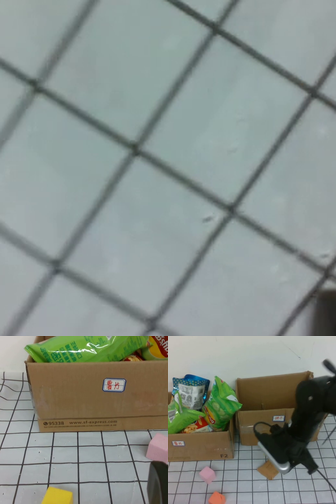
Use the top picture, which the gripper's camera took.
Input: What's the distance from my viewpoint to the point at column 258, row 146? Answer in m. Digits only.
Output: 0.265
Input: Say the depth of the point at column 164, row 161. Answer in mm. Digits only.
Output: 261
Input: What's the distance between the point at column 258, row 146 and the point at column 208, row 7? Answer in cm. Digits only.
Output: 5.0
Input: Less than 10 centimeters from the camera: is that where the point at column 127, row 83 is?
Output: No
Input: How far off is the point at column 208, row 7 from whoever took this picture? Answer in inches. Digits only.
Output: 9.8
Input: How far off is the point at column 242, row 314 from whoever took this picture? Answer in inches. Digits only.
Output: 10.6
